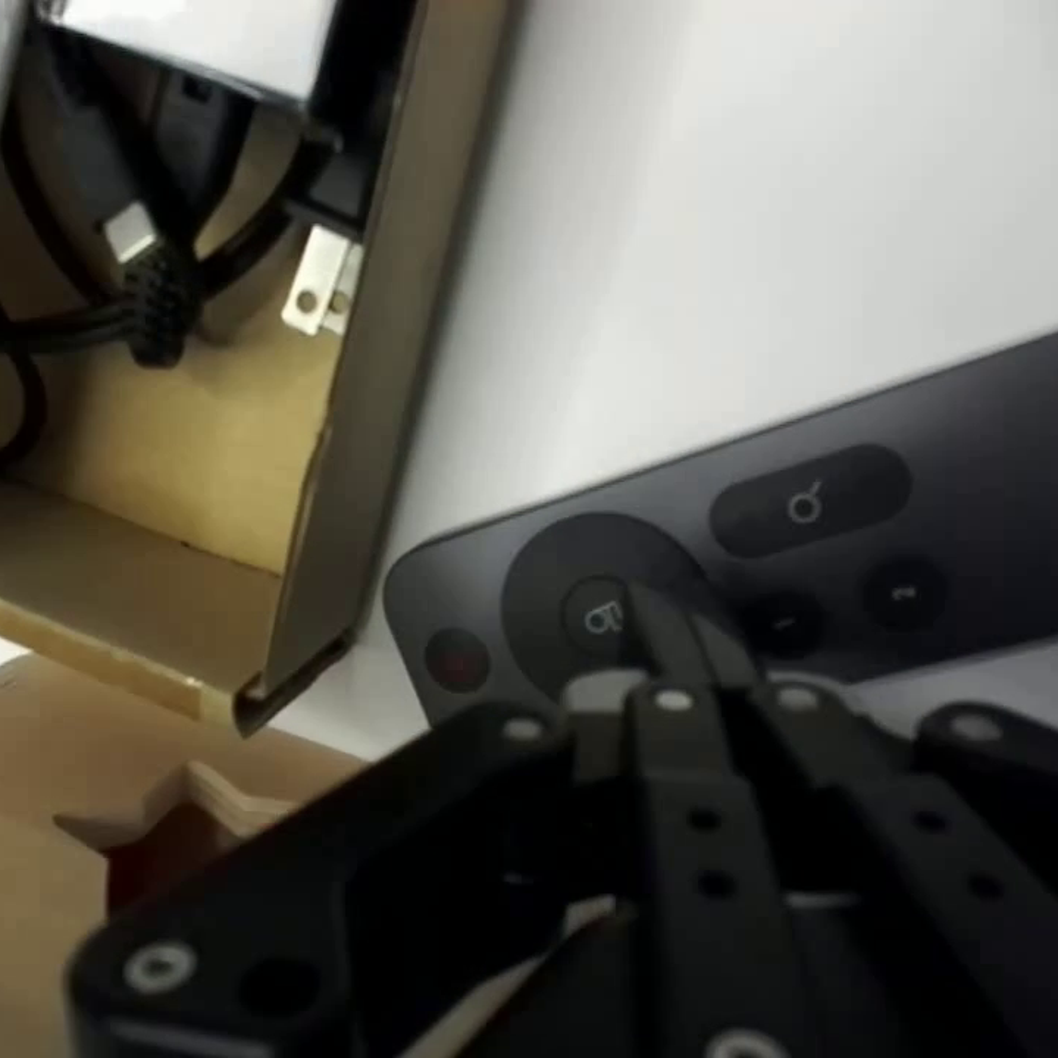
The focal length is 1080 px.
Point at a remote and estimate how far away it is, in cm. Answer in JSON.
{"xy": [1038, 501], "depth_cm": 17.2}
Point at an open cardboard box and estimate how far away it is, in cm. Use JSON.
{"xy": [391, 338], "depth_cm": 18.0}
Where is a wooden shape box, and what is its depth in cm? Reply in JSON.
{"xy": [6, 825], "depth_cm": 18.2}
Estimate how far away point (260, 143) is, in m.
0.196
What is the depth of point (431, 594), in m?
0.210
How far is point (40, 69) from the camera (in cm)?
17.5
